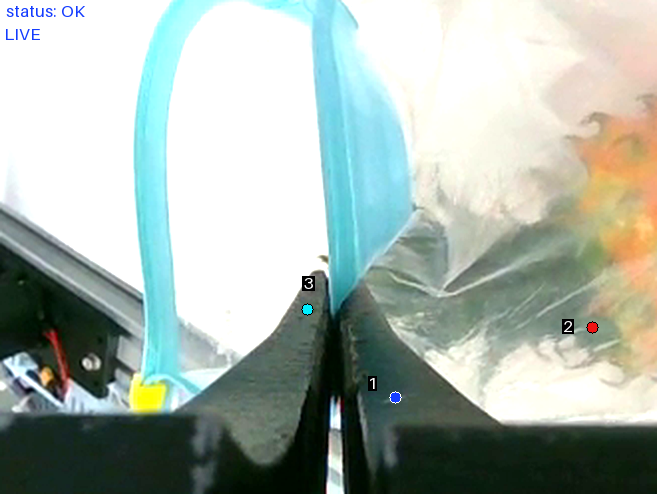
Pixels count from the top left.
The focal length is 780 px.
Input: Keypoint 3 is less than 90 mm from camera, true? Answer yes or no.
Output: no
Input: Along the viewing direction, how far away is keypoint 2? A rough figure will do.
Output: approx. 322 mm
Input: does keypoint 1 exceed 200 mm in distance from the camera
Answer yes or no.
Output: no
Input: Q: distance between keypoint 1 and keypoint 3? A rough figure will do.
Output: approx. 37 mm
